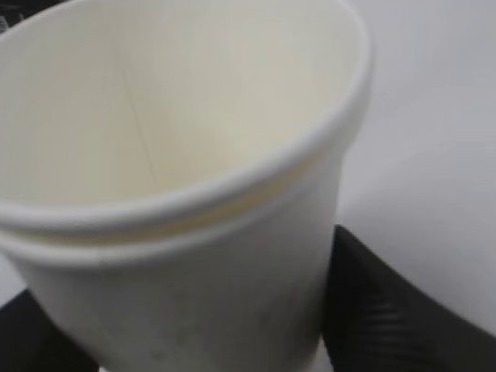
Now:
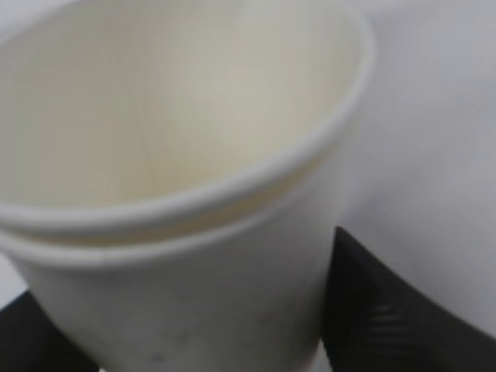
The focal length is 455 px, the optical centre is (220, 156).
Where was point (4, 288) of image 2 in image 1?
out of view
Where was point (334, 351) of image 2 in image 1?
on the gripper
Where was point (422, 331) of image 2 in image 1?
on the gripper
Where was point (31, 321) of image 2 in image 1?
on the gripper
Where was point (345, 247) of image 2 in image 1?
on the gripper
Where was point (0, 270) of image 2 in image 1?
out of view
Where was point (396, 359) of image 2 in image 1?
on the gripper
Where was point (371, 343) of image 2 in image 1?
on the gripper
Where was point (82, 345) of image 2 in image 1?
on the gripper
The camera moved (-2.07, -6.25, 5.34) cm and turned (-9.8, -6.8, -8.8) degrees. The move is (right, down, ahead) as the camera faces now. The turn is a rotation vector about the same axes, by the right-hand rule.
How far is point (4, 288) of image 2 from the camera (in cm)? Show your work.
Same point in image 1: out of view, so can't triangulate
Estimated depth ≈ 19.7 cm
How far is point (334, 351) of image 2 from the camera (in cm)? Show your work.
Same point in image 1: it moves with the camera, so can't triangulate
Estimated depth ≈ 10.4 cm
